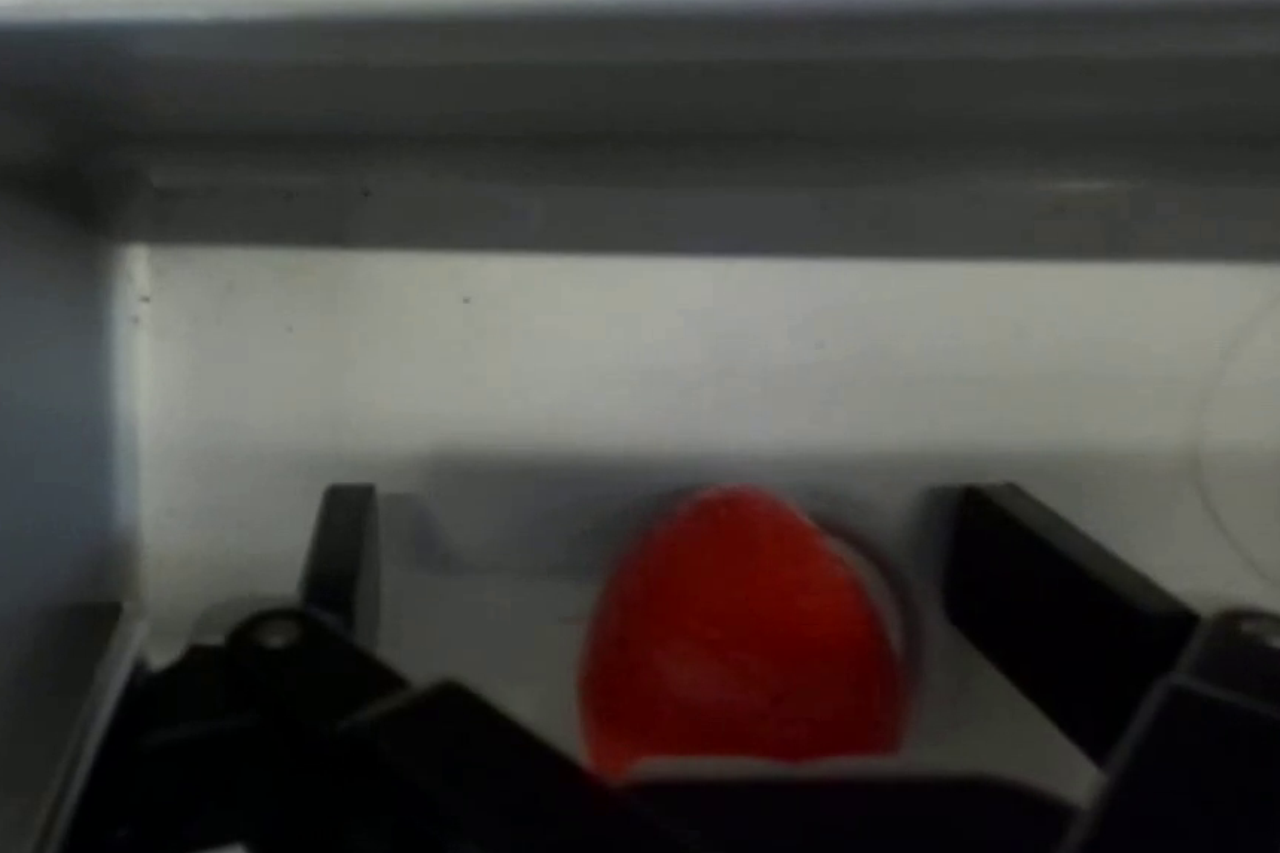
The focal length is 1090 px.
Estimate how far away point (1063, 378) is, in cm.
15.3
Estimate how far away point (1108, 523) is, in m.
0.154
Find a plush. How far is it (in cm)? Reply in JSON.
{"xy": [744, 630], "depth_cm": 13.8}
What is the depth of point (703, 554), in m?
0.142
